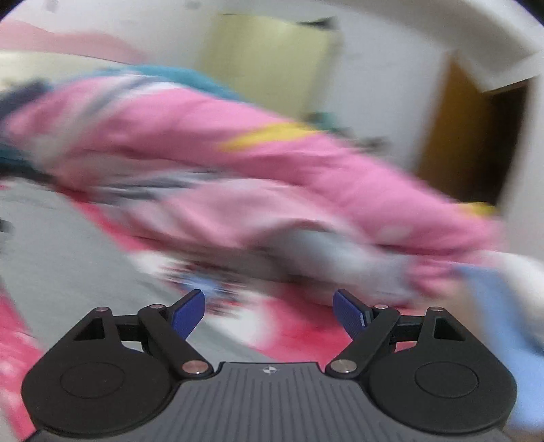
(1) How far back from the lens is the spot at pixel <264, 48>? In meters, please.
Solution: 1.658 meters
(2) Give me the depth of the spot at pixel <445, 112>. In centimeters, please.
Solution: 149.4 centimeters
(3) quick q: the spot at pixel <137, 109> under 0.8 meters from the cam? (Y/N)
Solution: Y
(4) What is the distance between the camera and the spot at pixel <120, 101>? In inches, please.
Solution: 14.4 inches
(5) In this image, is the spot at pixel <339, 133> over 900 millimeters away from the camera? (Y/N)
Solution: Y
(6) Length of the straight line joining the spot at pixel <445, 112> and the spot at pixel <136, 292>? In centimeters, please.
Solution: 223.5 centimeters
